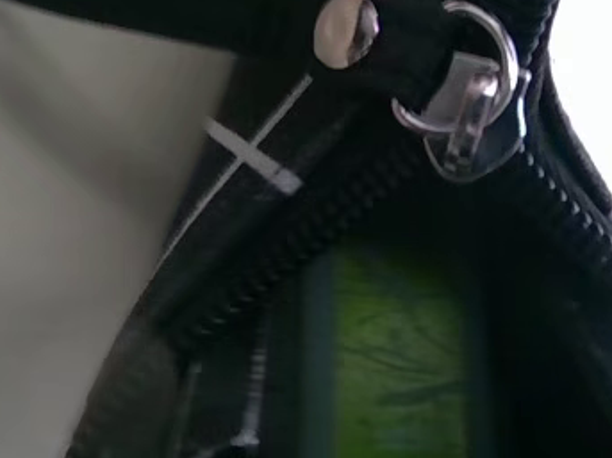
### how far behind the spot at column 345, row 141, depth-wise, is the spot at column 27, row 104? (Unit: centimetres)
3.0

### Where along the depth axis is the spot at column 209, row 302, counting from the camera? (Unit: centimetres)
6.5

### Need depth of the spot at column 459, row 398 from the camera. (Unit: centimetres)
6.5

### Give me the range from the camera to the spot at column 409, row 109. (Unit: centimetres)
6.2

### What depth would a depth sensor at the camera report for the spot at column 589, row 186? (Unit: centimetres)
6.6

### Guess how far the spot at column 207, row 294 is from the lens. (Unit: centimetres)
6.5

